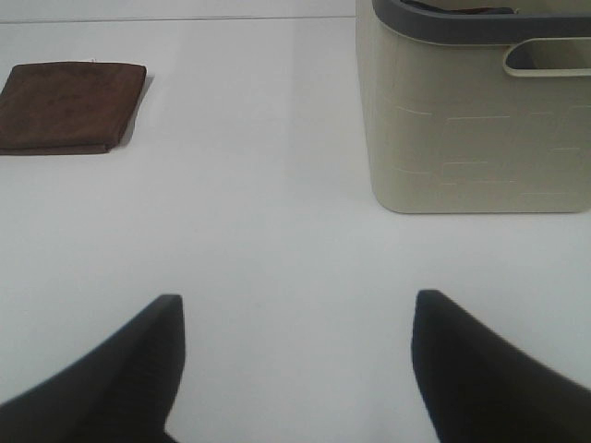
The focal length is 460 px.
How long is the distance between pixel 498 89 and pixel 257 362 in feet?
0.884

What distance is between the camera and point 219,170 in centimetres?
50.2

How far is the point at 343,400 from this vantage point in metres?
0.345

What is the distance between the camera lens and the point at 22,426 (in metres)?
0.063

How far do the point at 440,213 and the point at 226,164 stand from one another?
0.755 feet

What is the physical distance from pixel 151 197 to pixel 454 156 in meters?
0.298

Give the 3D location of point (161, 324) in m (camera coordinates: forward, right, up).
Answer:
(0.099, -0.029, -0.025)

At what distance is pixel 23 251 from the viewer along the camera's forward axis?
441 mm

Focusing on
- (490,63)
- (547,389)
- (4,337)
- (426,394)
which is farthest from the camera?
(4,337)

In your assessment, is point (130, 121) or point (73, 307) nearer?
point (73, 307)

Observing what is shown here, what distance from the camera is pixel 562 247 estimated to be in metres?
0.424

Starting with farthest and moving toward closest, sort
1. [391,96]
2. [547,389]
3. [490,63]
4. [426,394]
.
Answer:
[391,96] → [490,63] → [426,394] → [547,389]

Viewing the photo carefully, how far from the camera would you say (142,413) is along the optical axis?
0.296ft

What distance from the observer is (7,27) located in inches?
27.98

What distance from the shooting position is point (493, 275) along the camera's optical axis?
408 millimetres

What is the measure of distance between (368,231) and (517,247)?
0.441 feet

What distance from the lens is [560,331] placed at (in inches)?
14.70

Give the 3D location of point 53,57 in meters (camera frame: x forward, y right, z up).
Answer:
(0.653, -0.339, 0.207)

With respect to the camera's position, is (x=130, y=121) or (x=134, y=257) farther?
(x=130, y=121)

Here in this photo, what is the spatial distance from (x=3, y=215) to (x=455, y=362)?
1.634 ft

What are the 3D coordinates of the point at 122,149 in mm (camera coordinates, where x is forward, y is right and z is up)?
(529, -197, 65)

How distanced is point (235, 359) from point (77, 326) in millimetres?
139

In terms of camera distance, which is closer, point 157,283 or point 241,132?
point 157,283
